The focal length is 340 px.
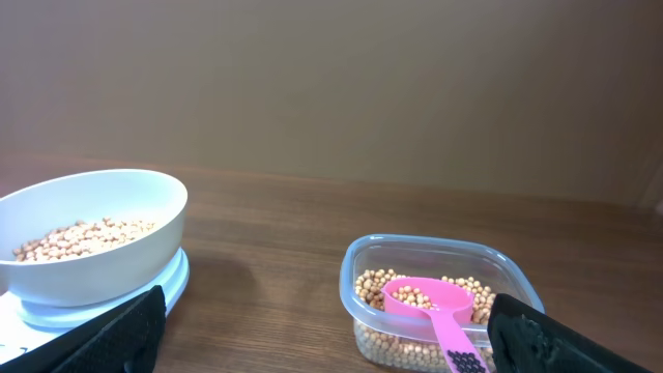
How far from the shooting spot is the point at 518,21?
0.499 m

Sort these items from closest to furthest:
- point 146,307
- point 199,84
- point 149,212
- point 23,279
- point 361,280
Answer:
1. point 146,307
2. point 23,279
3. point 361,280
4. point 149,212
5. point 199,84

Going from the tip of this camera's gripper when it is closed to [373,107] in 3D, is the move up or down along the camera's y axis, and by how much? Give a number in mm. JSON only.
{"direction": "up", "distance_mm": 169}

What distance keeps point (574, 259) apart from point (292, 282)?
37.7cm

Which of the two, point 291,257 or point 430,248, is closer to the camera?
point 430,248

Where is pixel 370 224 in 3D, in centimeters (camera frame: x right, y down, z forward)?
(6.3, 5.7, 49.9)

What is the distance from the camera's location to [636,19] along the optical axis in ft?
1.593

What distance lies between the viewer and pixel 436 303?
0.313 metres

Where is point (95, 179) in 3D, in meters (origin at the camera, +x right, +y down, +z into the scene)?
(-0.255, -0.007, 0.366)

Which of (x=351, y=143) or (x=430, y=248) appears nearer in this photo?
(x=430, y=248)

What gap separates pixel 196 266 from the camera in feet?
1.278

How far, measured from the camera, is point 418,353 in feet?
0.871

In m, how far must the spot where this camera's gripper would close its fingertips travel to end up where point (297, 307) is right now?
0.265

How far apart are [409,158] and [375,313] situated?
40.6cm

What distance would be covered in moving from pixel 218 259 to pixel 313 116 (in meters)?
0.301

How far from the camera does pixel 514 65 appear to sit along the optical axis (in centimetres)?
52.6

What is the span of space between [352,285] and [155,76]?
525 mm

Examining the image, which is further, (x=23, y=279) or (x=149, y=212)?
(x=149, y=212)

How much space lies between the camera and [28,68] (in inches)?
23.67

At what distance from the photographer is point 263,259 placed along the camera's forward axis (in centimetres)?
40.9

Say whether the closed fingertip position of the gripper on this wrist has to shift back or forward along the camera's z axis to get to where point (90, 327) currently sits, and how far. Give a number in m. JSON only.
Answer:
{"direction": "back", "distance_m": 0.026}

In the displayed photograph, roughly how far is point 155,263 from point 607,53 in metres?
0.672

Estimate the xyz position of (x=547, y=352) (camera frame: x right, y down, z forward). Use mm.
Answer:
(47, 35, 71)

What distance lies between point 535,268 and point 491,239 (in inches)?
2.67

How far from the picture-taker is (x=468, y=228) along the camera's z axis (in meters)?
0.503

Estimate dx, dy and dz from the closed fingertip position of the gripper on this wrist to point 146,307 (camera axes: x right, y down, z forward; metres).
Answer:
(-0.046, -0.004, -0.010)

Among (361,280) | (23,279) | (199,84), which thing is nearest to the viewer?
(23,279)
